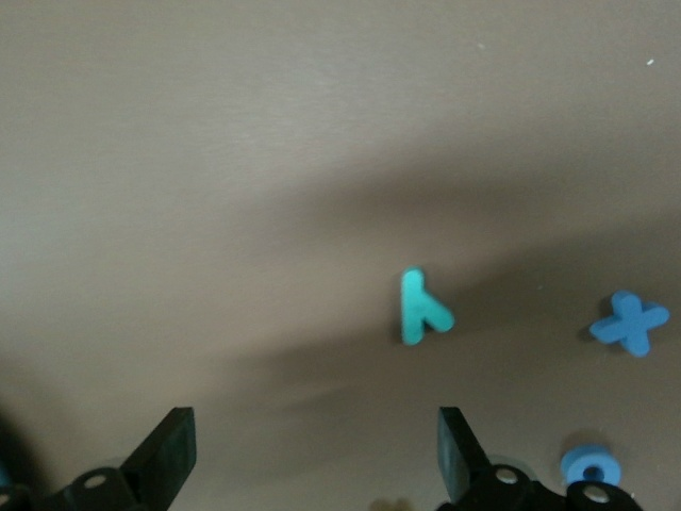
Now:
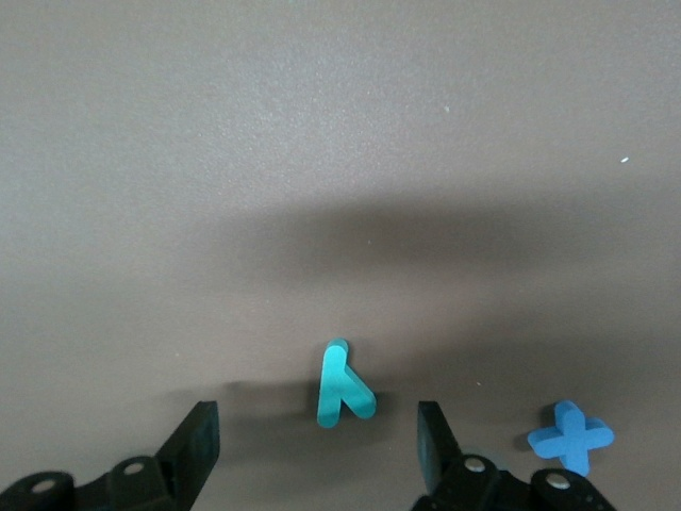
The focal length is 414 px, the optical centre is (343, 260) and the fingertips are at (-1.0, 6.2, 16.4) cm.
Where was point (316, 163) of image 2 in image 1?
[372, 116]
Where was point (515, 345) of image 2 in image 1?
[569, 248]
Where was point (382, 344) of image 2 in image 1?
[452, 264]
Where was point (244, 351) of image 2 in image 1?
[321, 296]
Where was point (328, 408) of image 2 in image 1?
[412, 326]
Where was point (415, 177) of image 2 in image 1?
[460, 112]
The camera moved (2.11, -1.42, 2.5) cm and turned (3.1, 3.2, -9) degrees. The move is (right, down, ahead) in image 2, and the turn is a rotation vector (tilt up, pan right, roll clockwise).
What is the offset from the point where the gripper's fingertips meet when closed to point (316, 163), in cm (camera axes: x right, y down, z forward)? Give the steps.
Same point in image 1: (372, 116)
Lens distortion: small
Without the rotation = (372, 116) rotated by (-3.1, -3.2, 9) degrees = (369, 145)
Parallax in x = 369 − 316 = 53 px
Pixels from centre = 369 − 343 = 26 px
Depth = (focal length × move right − pixels from centre × move ahead) / parallax = (414 × 2.11 − 26 × 2.5) / 53 = (873.54 − 65) / 53 = 808.54 / 53 = 15.3 cm
Right of the camera = (x − centre x) × depth / focal length = (316 − 343) × 15.3 / 414 = -1.0 cm
Down from the camera = (y − centre y) × depth / focal length = (163 − 260) × 15.3 / 414 = -3.6 cm
Offset = (right, down, depth) − fingertips = (-1.0, -3.6, 15.3) − (-1.0, 6.2, 16.4) = (0.0, -9.8, -1.1) cm
Between the fingers? no
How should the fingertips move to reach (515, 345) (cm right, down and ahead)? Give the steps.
Same point in image 1: (569, 248)
Lens distortion: small
Without the rotation = (569, 248) rotated by (-3.1, -3.2, 9) degrees = (538, 303)
Parallax in y = 303 − 345 = -42 px
Pixels from centre = 303 − 260 = 43 px
Depth = (focal length × move down − pixels from centre × move ahead) / parallax = (414 × (-1.42) − 43 × 2.5) / (-42) = (-587.88 − 107.5) / (-42) = -695.38 / (-42) = 16.6 cm
Right of the camera = (x − centre x) × depth / focal length = (515 − 343) × 16.6 / 414 = 6.9 cm
Down from the camera = (y − centre y) × depth / focal length = (345 − 260) × 16.6 / 414 = 3.4 cm
Offset = (right, down, depth) − fingertips = (6.9, 3.4, 16.6) − (-1.0, 6.2, 16.4) = (7.9, -2.8, 0.2) cm
Between the fingers? no
